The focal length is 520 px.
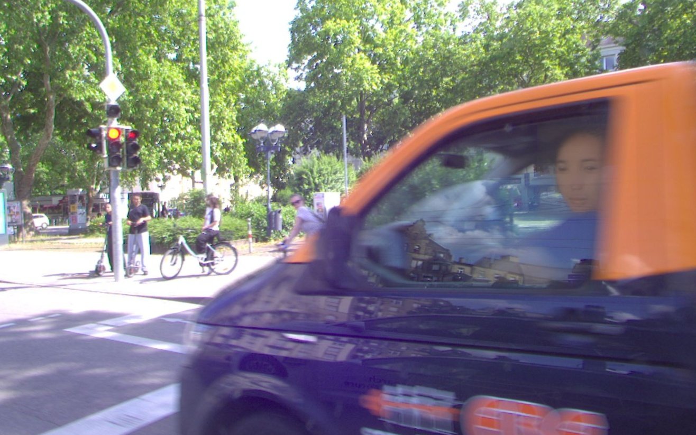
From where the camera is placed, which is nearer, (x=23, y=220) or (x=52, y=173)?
(x=23, y=220)

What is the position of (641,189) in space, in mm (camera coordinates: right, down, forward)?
(849, -81, 1573)

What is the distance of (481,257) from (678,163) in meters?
0.88

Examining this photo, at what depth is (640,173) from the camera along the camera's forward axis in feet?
5.17

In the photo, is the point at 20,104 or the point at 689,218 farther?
the point at 20,104

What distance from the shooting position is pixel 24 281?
11244 mm

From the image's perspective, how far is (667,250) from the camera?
1503mm

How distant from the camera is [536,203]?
1.66m

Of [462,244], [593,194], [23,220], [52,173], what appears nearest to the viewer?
[593,194]

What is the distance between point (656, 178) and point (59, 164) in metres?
75.2

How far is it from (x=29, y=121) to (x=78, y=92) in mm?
19863

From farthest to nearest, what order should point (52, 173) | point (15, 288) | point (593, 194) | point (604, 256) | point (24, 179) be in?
1. point (52, 173)
2. point (24, 179)
3. point (15, 288)
4. point (593, 194)
5. point (604, 256)

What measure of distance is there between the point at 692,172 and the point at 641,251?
26 centimetres

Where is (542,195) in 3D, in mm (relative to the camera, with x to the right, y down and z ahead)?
(615, -68, 1698)

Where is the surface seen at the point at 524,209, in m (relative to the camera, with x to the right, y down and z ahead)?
(0.56, -0.03, 1.69)

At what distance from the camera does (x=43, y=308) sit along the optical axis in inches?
321

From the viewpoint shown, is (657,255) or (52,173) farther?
(52,173)

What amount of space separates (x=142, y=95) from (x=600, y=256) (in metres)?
30.4

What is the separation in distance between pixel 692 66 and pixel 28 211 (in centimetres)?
3190

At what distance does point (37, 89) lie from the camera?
33.8 metres

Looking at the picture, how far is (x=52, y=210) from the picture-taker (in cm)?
7681

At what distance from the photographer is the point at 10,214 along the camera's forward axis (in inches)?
939

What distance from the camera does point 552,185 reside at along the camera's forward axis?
1.92 meters
